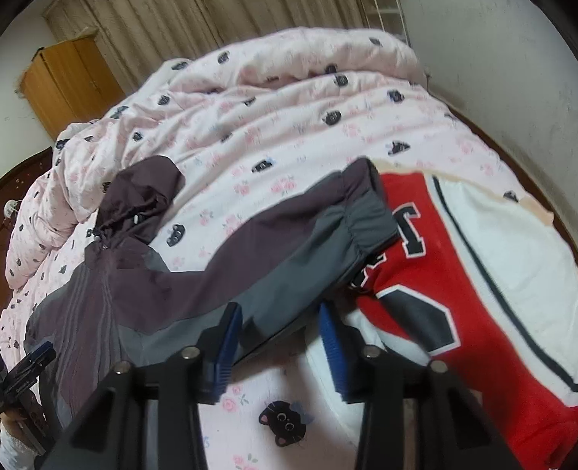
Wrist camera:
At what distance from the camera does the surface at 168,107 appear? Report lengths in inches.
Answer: The surface at 168,107 sits about 16.1 inches away.
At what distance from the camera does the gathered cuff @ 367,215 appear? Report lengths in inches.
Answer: The gathered cuff @ 367,215 sits about 4.7 inches away.
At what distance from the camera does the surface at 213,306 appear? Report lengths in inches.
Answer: The surface at 213,306 sits about 6.2 inches away.
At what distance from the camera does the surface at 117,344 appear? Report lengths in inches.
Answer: The surface at 117,344 sits about 7.5 inches away.
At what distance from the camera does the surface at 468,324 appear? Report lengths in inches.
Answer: The surface at 468,324 sits about 3.0 inches away.
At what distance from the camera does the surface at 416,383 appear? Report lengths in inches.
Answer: The surface at 416,383 sits about 2.4 inches away.
